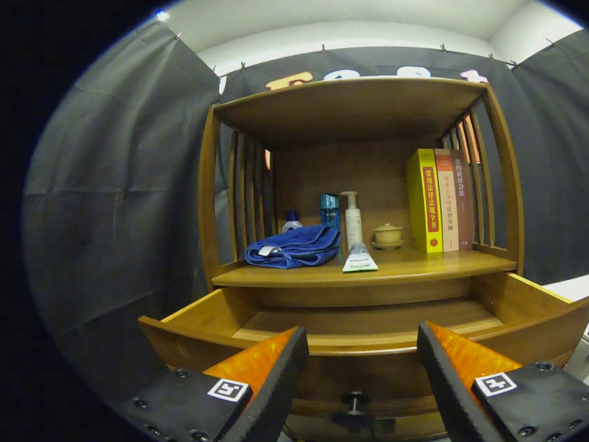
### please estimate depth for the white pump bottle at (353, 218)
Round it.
25 inches.

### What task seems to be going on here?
The gripper seems to be working at the wooden unit, perhaps opening or closing its drawer or moving items.

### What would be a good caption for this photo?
A robot gripper faces a wooden shelf unit with an open drawer and assorted household items.

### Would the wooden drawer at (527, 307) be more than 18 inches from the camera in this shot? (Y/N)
N

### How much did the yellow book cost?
Can't tell from the photo.

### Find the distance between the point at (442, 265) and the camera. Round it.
13 inches.

